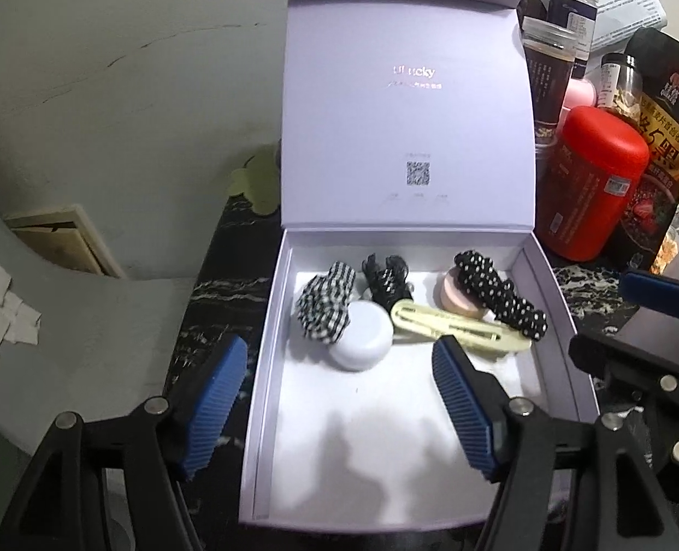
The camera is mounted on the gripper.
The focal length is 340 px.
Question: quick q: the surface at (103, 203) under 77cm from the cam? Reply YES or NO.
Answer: YES

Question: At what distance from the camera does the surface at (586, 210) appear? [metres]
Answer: around 0.26m

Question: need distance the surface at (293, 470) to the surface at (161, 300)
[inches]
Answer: around 22in

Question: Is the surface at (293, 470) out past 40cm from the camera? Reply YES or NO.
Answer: NO

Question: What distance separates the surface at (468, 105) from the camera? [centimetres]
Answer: around 24cm

